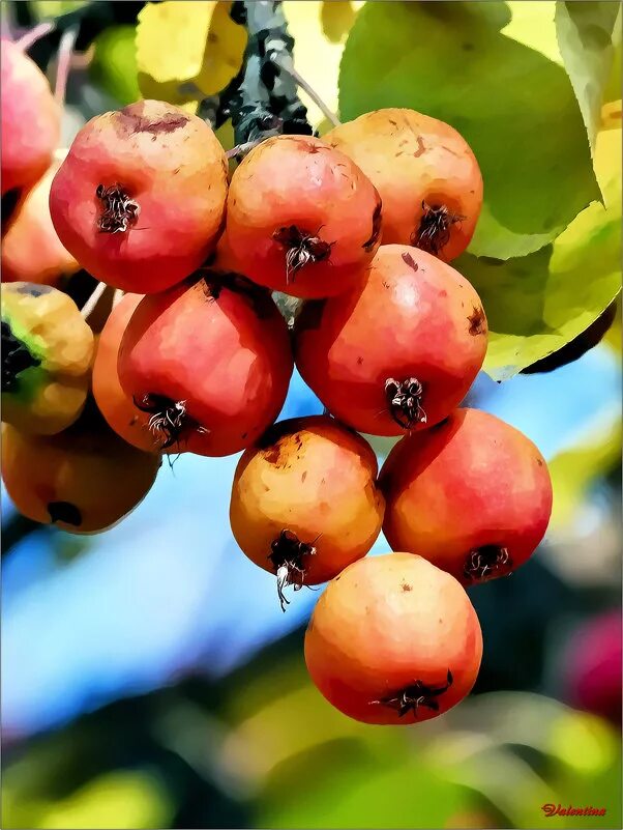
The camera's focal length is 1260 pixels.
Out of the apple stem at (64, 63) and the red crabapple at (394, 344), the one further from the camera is the apple stem.
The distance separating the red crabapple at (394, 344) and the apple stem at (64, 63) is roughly 10cm.
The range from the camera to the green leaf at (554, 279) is 21cm.
